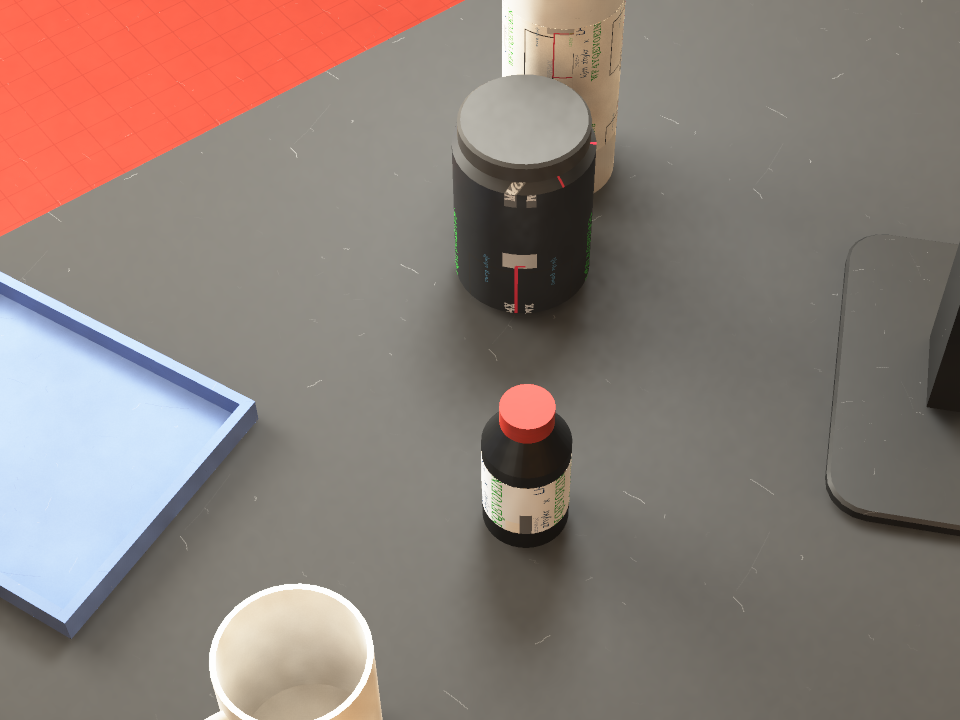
Input: From where this photo was taken, how far away is the surface at (389, 673) in inches?
Output: 36.3 in.
Input: Give me the range from the camera to the surface at (331, 701). Use inches.
Output: 35.8 in.
Input: Distance from the jar at (523, 192) to the bottle at (526, 468) in inches?
Output: 6.7 in.
Input: Checking: how far is the bottle at (526, 468) from my camera right now in inches?
Output: 35.9 in.
Input: I'd like the distance from the camera to the jar at (523, 192). Use inches.
Output: 38.8 in.
Input: In the actual world, the surface at (489, 63) is how far from the surface at (389, 673) in inches?
Output: 19.2 in.
Input: Does the surface at (450, 14) appear closer to the camera than the surface at (366, 648) in this picture? True or false?
Output: False.
Input: Is the surface at (611, 142) out past 20 in from the camera? True or false?
Output: True.
